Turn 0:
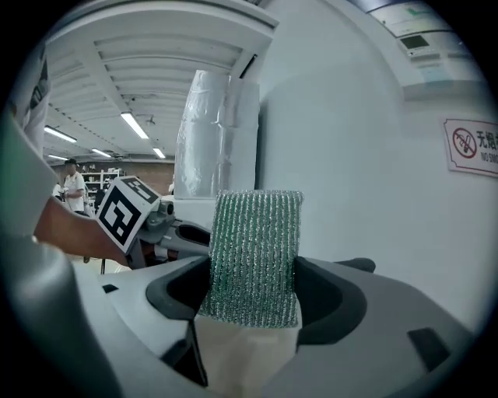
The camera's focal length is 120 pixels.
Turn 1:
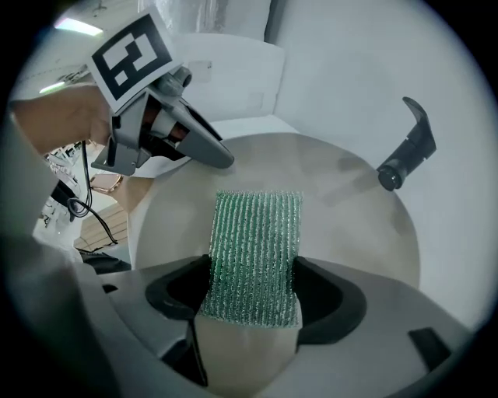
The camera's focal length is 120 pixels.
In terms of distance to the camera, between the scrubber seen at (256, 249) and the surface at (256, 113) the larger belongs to the surface at (256, 113).
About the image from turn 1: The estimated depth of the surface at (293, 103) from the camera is 29.6 cm.
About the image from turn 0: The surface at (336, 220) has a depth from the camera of 27.9 cm.
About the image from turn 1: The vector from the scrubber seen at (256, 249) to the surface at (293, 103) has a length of 42.0 cm.
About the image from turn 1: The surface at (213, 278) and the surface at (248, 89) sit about 42.7 cm from each other.
